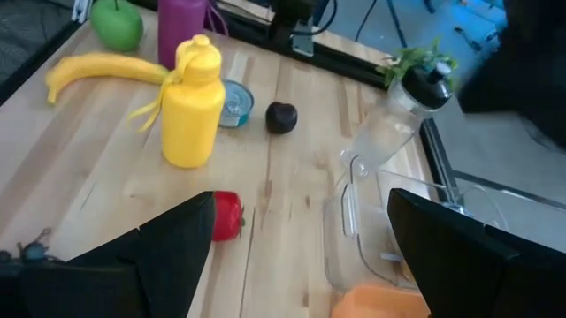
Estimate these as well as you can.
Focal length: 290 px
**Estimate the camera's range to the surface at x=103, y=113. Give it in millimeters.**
428 mm

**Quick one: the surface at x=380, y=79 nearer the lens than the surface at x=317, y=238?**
Nope

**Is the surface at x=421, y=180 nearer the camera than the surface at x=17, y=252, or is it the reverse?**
The surface at x=17, y=252

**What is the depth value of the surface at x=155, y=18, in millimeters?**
598 mm

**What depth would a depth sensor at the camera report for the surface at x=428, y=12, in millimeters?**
3967 mm

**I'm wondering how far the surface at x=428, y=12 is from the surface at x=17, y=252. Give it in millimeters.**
4826 mm

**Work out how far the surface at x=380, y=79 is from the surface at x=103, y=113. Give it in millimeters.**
605 mm

